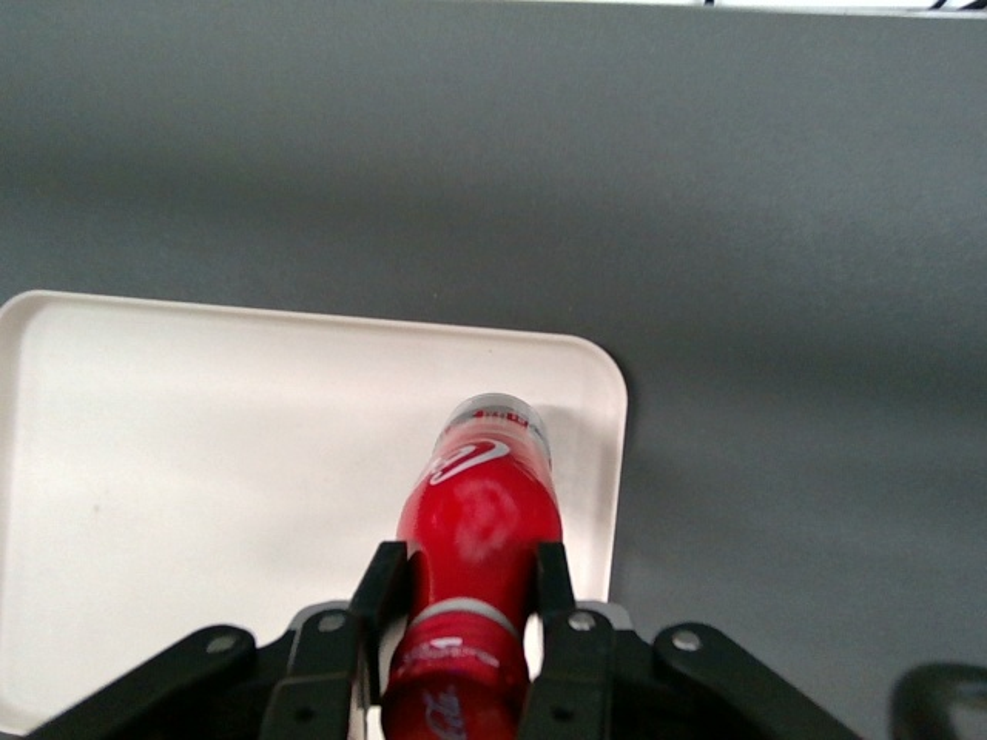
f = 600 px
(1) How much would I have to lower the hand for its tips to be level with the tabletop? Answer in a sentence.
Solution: The drop is 17.9 cm.
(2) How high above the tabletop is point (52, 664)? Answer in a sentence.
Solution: Its height is 0.0 cm.
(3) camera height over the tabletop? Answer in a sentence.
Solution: It's 33.1 cm up.
